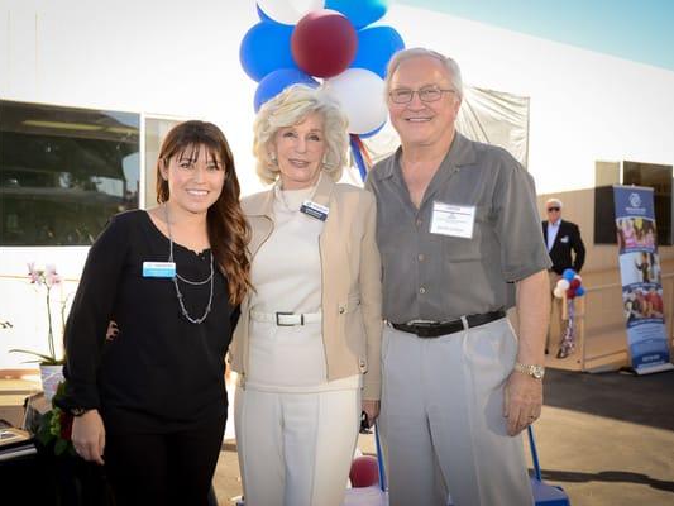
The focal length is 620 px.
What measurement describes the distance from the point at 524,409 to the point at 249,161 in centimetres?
480

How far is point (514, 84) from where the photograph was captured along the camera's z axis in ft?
27.7

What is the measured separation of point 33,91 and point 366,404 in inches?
191

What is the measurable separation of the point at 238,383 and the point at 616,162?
931 cm

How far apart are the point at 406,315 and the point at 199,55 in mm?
4797

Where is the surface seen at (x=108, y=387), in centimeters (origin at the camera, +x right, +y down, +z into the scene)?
(-63, 37, 169)

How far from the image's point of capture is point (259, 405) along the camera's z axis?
1.89m

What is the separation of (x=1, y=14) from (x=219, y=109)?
2.01 metres

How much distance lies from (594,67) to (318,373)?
925cm

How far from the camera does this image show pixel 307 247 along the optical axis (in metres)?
1.93

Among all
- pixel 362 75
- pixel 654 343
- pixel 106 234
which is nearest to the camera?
pixel 106 234

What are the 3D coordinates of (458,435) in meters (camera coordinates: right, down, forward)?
(0.37, 0.55, 1.87)

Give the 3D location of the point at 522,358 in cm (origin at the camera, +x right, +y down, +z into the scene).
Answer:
(56, 32, 186)

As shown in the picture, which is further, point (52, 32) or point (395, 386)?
point (52, 32)

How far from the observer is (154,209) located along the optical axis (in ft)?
6.06

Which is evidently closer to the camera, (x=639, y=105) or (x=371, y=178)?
(x=371, y=178)

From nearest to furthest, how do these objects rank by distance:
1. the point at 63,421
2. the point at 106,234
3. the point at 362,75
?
the point at 106,234
the point at 63,421
the point at 362,75

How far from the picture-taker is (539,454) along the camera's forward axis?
4.27 metres

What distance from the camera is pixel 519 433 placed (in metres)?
1.87

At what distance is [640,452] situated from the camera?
4331 mm

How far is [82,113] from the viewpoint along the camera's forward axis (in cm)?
568

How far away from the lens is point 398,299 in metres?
1.96

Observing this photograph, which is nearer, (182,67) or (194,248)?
(194,248)
